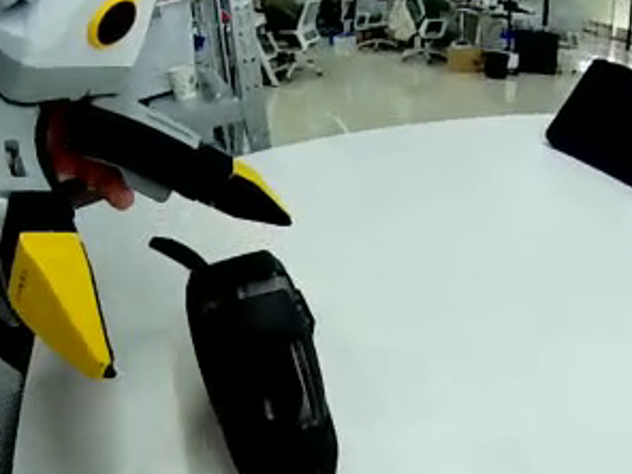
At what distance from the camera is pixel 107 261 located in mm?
370

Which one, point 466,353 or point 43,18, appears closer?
point 43,18

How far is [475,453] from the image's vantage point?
0.596 feet

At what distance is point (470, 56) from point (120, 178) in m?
4.748

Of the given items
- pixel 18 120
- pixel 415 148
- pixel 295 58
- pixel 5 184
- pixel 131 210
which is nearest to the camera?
pixel 5 184

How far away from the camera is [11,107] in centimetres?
15.6

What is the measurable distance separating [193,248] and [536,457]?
0.963ft

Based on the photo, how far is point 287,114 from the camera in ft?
11.231

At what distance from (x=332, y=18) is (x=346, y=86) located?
5.669 ft

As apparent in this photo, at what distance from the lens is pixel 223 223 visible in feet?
1.298

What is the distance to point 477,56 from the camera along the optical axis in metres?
4.238

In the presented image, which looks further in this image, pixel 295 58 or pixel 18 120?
pixel 295 58

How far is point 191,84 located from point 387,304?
100.0 cm

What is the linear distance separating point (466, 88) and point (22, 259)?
409.2cm

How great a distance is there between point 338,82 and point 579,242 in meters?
4.049

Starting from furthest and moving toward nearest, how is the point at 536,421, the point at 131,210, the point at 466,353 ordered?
1. the point at 131,210
2. the point at 466,353
3. the point at 536,421

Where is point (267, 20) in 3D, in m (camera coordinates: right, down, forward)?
(-0.465, -2.152, 4.084)

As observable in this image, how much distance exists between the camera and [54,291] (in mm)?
116

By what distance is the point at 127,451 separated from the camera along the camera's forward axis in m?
0.201

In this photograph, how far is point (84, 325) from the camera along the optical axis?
11.6cm

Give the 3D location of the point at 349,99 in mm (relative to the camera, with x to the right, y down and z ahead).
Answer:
(259, -1137, 3595)

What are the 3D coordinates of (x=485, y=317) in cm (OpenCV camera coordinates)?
(10.3, 4.6, 25.9)

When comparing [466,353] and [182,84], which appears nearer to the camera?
[466,353]
